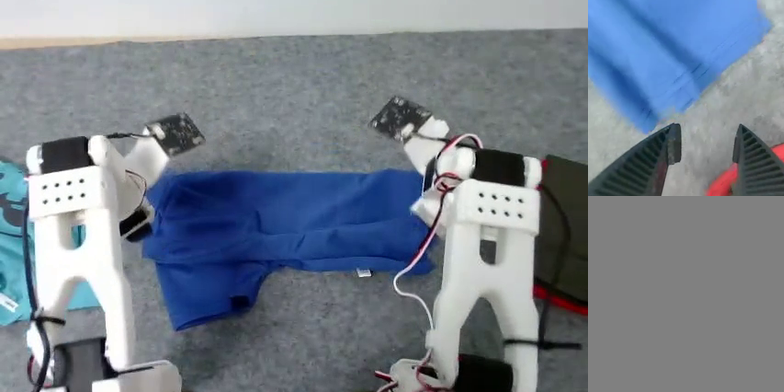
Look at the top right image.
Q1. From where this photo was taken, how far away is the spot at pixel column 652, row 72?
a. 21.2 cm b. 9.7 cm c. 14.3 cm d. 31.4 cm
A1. a

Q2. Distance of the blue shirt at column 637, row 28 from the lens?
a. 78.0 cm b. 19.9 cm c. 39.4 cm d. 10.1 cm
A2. b

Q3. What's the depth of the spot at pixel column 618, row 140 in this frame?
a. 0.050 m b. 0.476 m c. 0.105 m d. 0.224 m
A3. d

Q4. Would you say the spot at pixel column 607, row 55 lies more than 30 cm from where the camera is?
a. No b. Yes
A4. a

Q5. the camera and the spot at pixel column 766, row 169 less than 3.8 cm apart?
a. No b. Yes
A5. a

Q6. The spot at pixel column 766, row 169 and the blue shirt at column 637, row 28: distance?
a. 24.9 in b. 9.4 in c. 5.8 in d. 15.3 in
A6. c

